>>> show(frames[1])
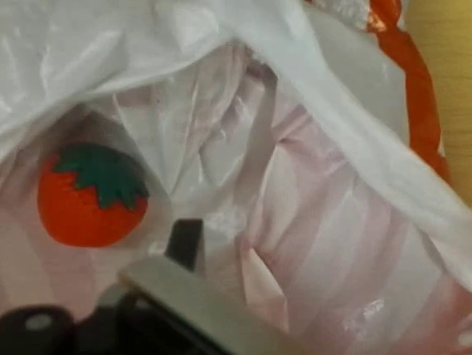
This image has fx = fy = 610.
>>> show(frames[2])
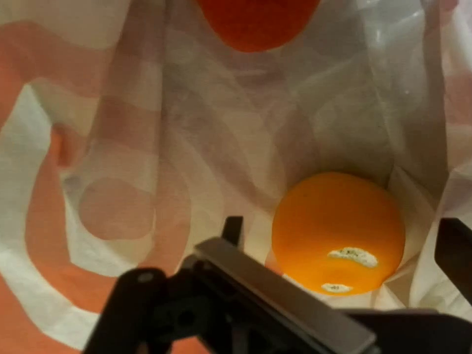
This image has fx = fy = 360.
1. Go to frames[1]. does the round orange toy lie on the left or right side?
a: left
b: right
a
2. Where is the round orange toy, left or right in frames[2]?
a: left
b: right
b
